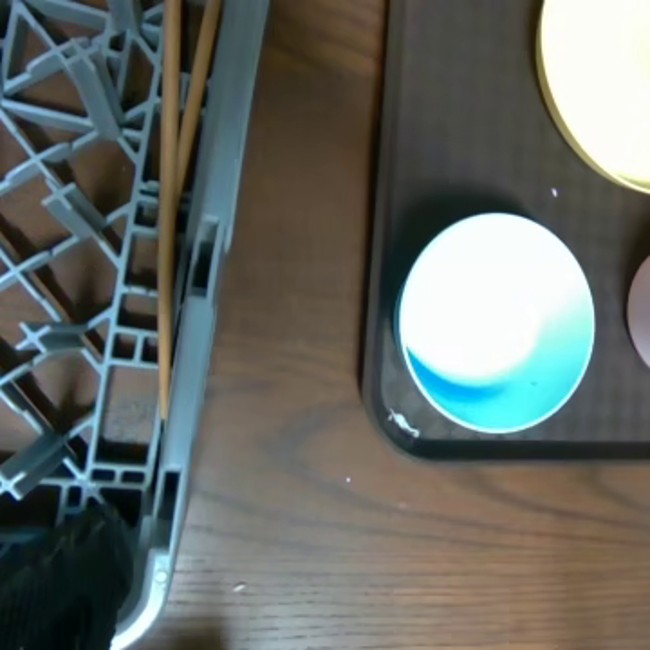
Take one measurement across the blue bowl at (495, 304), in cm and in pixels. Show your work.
True size ≈ 11.4 cm
Edges: (408, 367), (585, 278)
Size in pixels = √((585 - 408)² + (367 - 278)²) = 198 px
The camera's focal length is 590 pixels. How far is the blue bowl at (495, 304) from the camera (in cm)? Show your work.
Depth = focal length × true size / size in pixels = 590 × 11.4 / 198 = 34.0 cm
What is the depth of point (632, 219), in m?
0.407
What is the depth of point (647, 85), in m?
0.411
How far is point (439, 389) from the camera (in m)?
0.345
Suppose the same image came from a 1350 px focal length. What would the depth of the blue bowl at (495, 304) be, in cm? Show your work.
Depth = focal length × true size / size in pixels = 1350 × 11.4 / 198 = 77.7 cm
